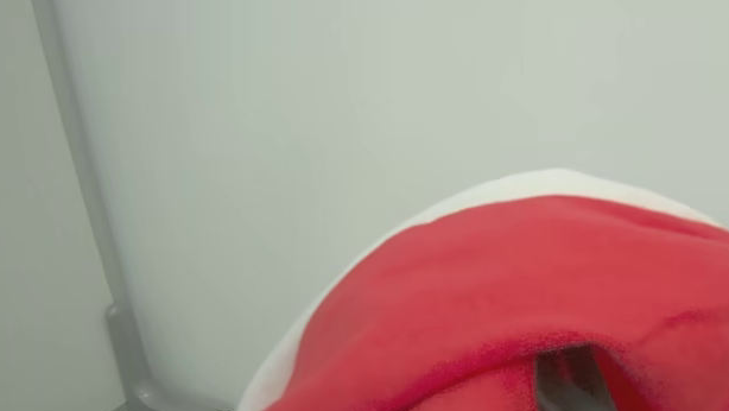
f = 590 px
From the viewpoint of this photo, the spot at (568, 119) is 62.5 cm away.
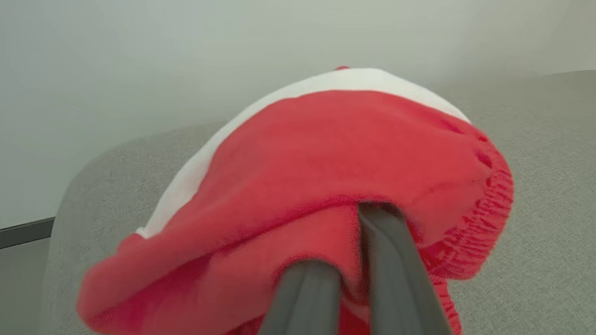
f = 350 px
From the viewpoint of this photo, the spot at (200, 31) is 53.6 cm away.
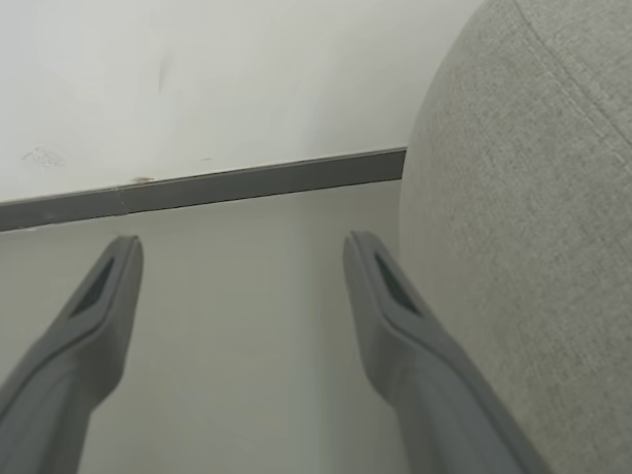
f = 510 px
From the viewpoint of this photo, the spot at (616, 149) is 16.9 cm away.
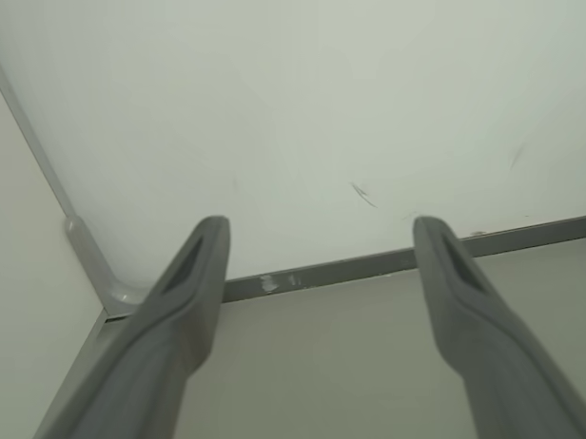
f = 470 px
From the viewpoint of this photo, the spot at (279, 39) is 64.1 cm away.
